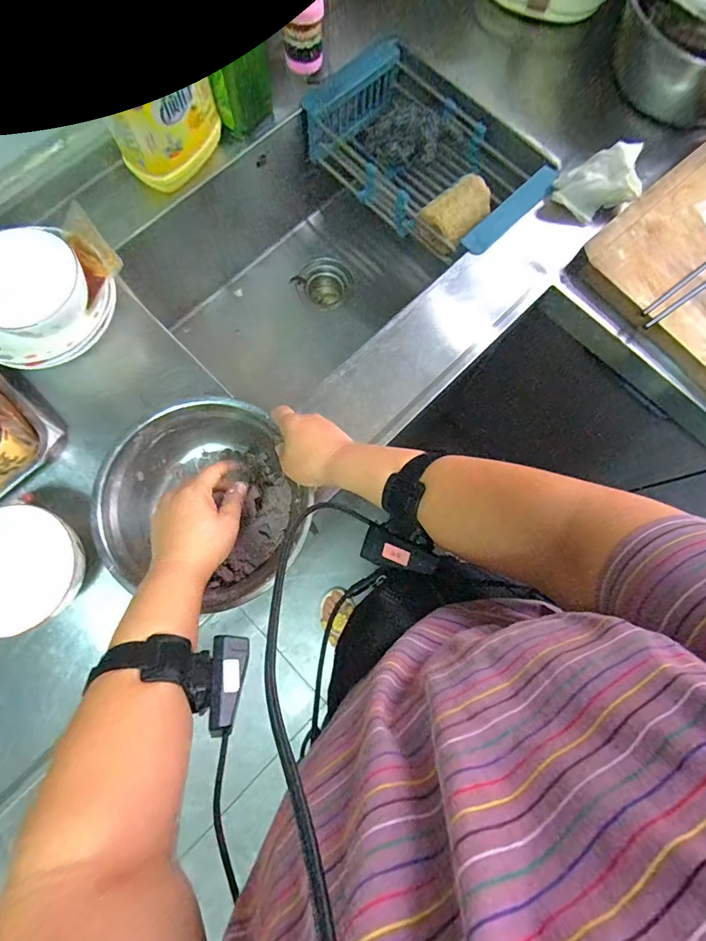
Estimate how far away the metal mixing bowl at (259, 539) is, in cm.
52.2
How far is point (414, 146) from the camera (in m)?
0.670
